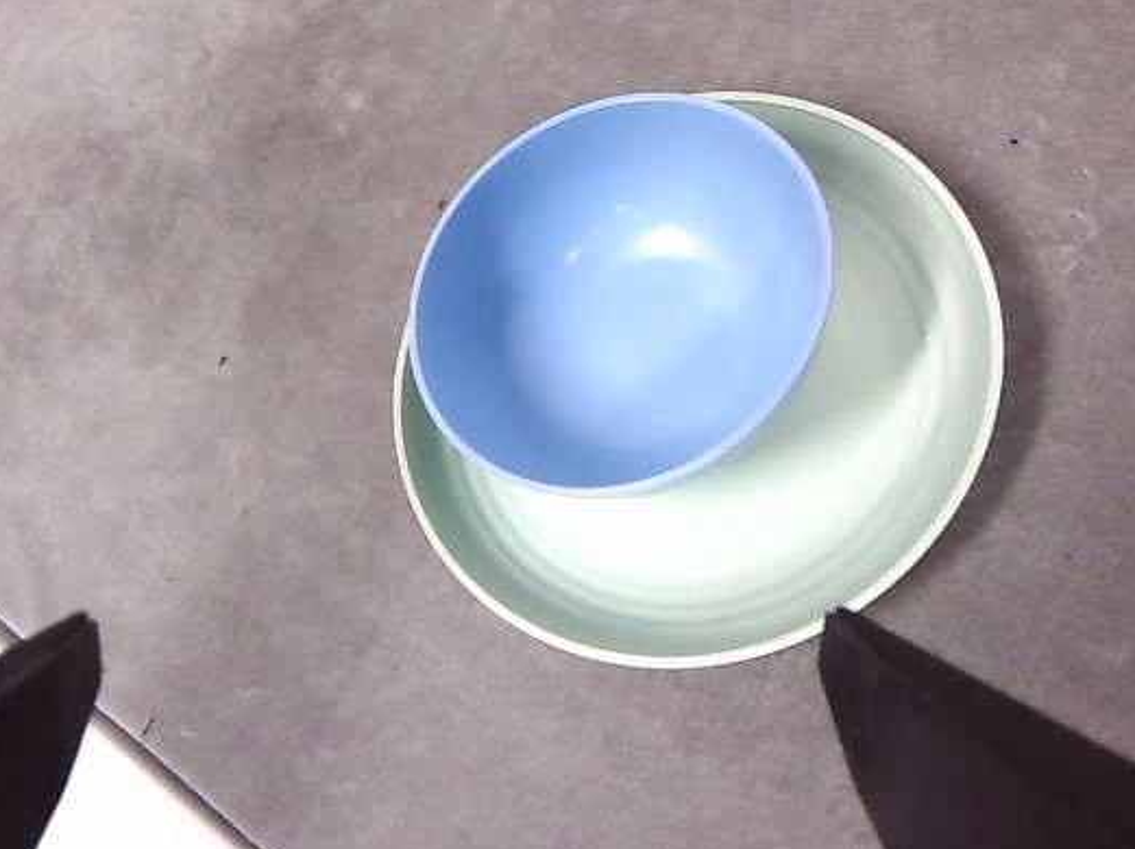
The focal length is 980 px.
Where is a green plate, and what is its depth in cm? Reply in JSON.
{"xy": [726, 567], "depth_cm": 31.7}
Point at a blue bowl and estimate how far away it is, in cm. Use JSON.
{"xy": [619, 310], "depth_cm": 35.9}
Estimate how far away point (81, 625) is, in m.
0.12
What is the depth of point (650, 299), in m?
0.36
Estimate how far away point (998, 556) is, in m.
0.29
